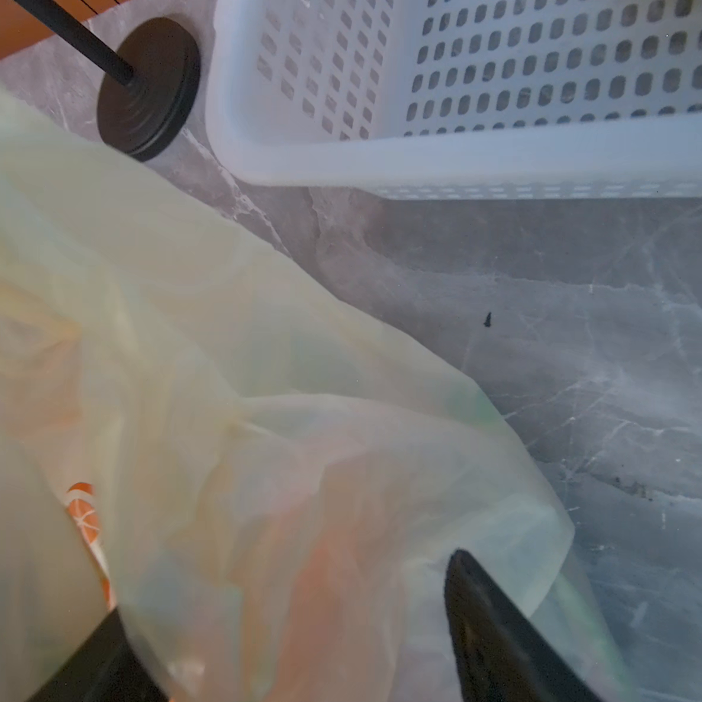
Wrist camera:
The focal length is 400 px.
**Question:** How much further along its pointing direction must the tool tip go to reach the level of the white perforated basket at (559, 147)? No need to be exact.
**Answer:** 5 centimetres along the approach axis.

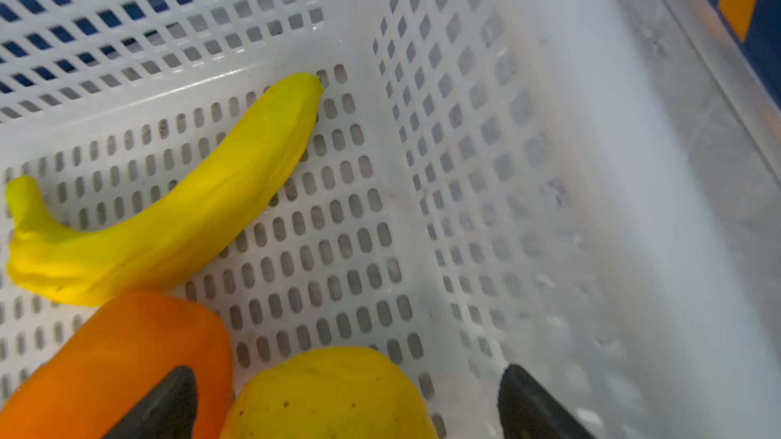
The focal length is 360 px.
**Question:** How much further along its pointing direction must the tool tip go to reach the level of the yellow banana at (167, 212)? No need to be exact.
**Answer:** 6 centimetres along the approach axis.

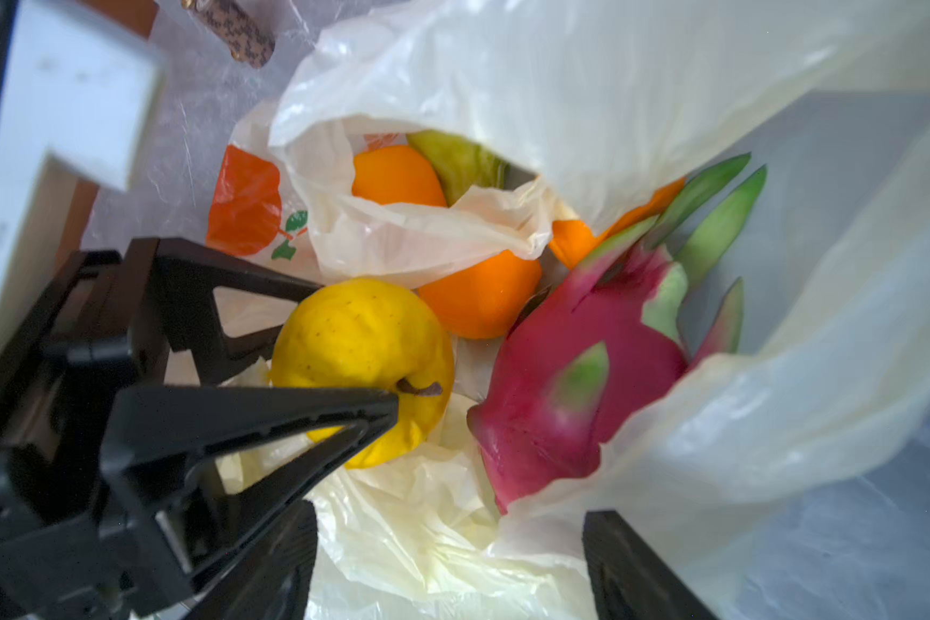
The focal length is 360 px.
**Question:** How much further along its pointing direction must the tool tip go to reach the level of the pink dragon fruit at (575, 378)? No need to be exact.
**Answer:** 4 centimetres along the approach axis.

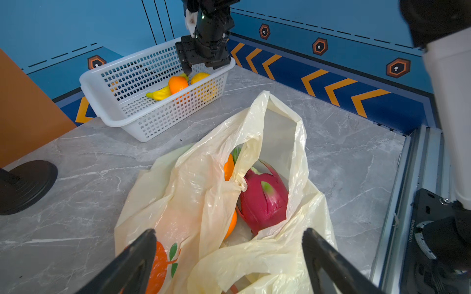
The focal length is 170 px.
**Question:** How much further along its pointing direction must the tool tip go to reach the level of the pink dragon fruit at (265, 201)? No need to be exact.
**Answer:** 12 centimetres along the approach axis.

